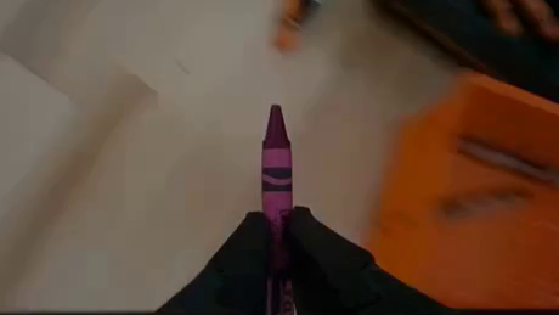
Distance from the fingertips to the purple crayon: 0.025 m.
